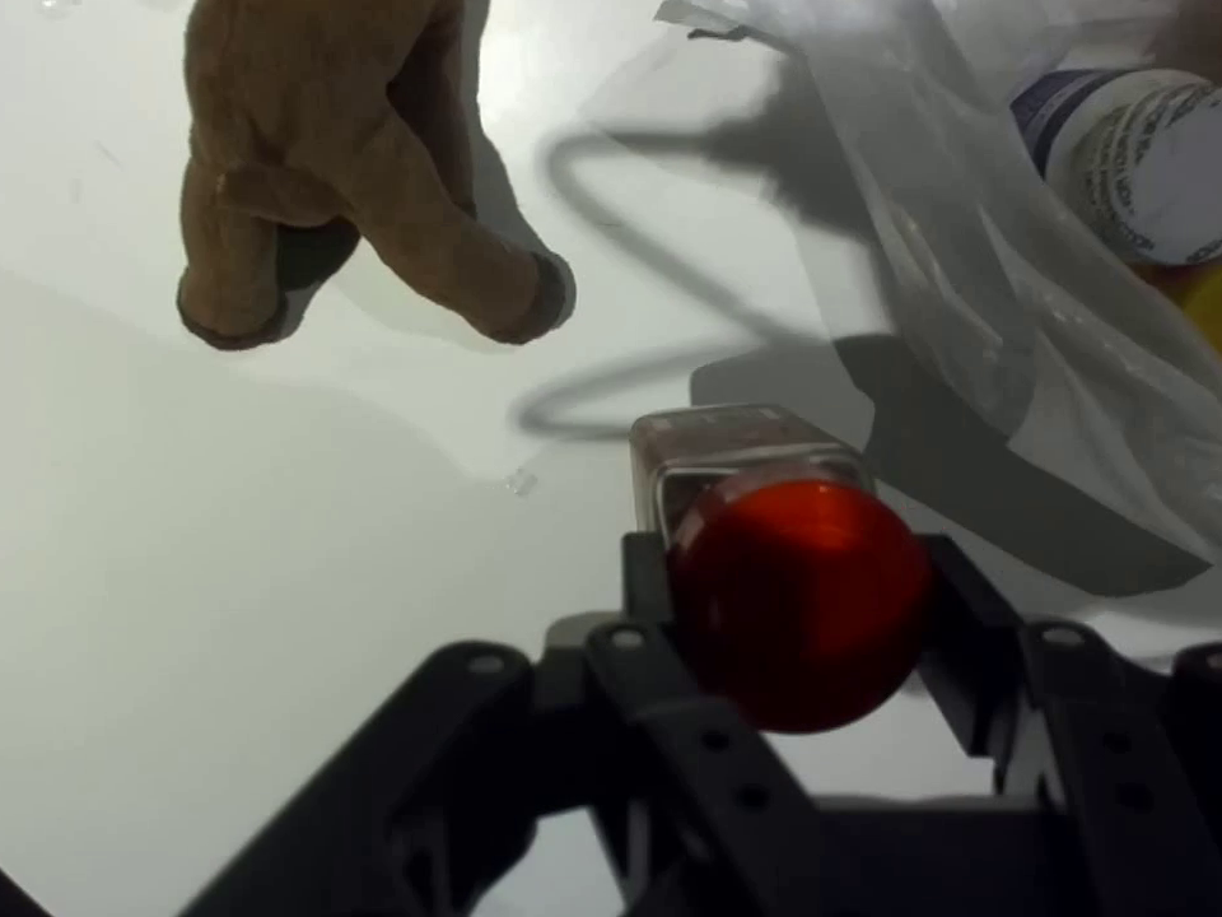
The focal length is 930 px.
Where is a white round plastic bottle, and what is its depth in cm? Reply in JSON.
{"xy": [1152, 166], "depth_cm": 21.3}
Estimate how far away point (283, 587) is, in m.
0.36
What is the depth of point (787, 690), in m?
0.15
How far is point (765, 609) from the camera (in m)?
0.15
